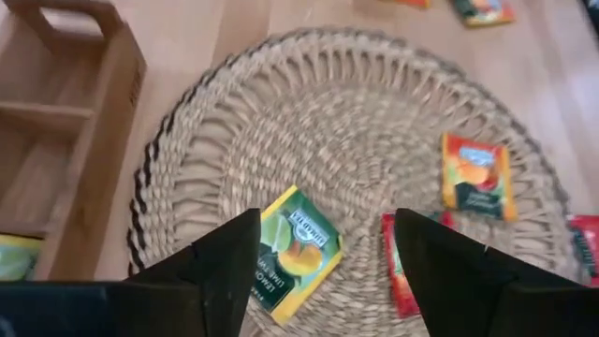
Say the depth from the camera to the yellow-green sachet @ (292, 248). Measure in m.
0.222 metres.
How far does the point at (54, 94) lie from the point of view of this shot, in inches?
9.4 inches.
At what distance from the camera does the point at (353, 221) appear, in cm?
24.1 centimetres.
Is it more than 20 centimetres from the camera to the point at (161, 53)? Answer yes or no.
Yes.
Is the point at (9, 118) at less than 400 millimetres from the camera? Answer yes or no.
Yes.
